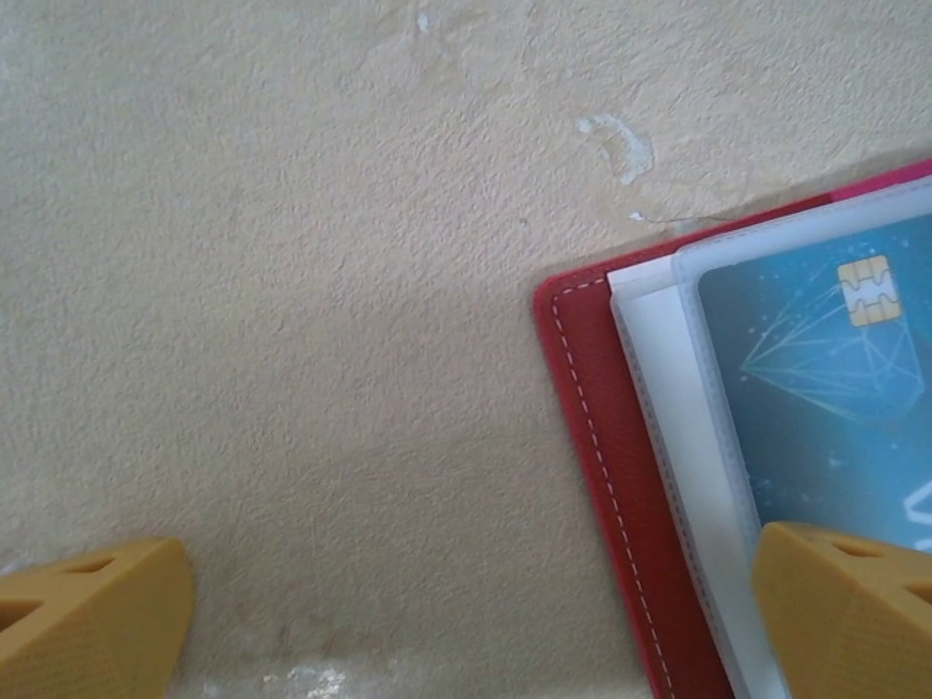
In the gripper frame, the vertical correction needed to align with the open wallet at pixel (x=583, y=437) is fourteen millimetres up.
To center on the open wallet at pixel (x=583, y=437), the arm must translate right.
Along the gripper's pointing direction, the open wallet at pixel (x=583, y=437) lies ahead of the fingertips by fourteen millimetres.
